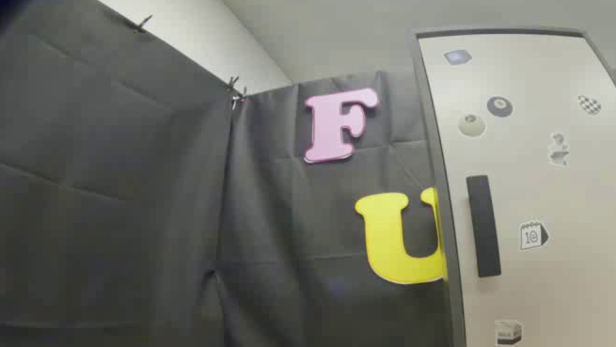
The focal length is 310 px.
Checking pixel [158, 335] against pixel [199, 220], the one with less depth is pixel [158, 335].
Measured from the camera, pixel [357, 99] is 119 cm away.
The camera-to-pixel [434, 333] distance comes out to 72 cm.
